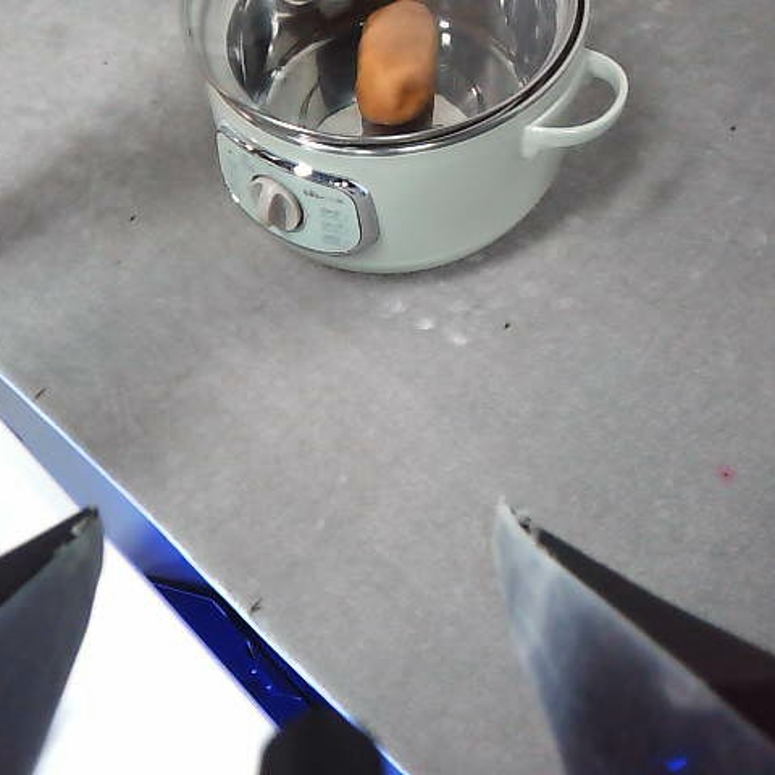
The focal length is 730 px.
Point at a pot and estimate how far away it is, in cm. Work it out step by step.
Position in the image: (428, 212)
Edges: (215, 137), (599, 137)
Span in pixels = 599 - 215 = 384 px
Physical span ≈ 23.0 cm
Depth = focal length × physical span / span in pixels = 730 × 23.0 / 384 = 43.7 cm
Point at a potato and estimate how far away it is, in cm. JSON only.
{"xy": [399, 62], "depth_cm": 47.1}
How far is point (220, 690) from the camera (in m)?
0.419
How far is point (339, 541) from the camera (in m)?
0.444
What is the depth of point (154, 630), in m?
0.440
